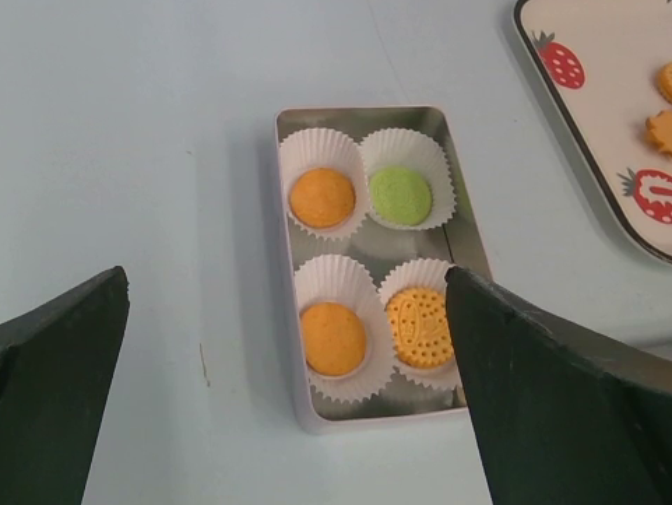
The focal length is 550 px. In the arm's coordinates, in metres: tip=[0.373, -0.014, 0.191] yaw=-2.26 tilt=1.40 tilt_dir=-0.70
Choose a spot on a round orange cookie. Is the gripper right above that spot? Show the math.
Round orange cookie: at (418, 319)
Spot straight below the gripper: (261, 410)
Offset right in the picture ≈ 0.092 m
Offset up in the picture ≈ 0.051 m
Picture right, in the arm's axes = (cos(yaw), sin(yaw)) = (cos(-2.26), sin(-2.26)) = (-0.636, -0.772)
Picture up, in the arm's axes = (-sin(yaw), cos(yaw)) = (0.772, -0.636)
Move = offset right * picture right + offset up * picture up = 0.092 * (-0.636, -0.772) + 0.051 * (0.772, -0.636) = (-0.019, -0.103) m
New position = tip + move = (0.373, -0.014) + (-0.019, -0.103) = (0.354, -0.117) m
Length of the move = sqrt((-0.019)^2 + (-0.103)^2) = 0.105 m
Lined up (within 0.02 m)? 0.105 >= 0.02, so no
